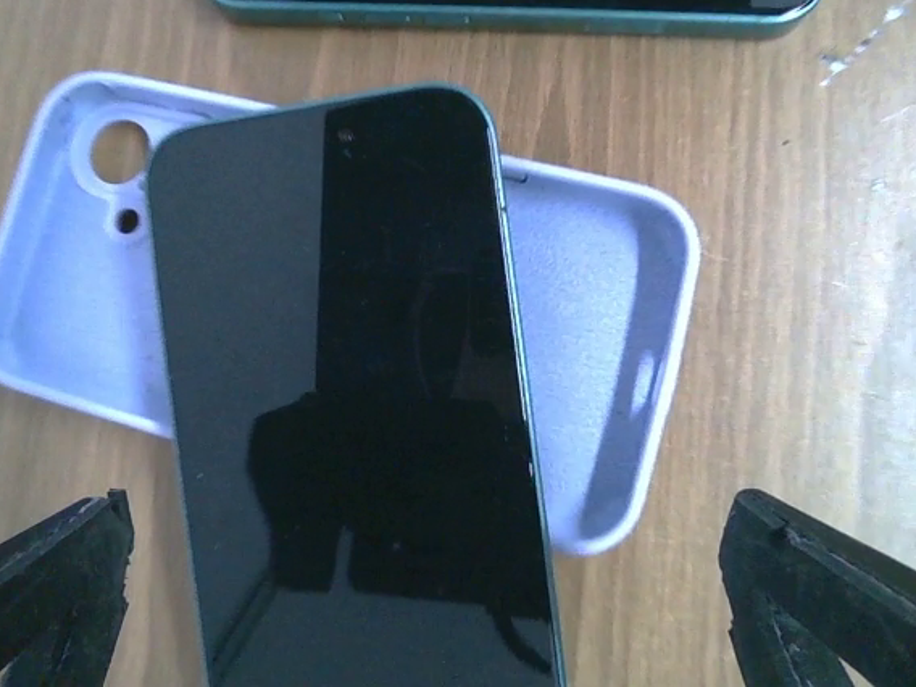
Question: Is the closest approach of the TCP's axis to the phone at pixel (334, 266) within 20 mm? Write 1 for yes and 0 for no.
Answer: 0

Question: Moving forward 20 mm along where it's aimed, does the hand stay short of the phone at pixel (334, 266)? Write 1 for yes and 0 for no.
Answer: 1

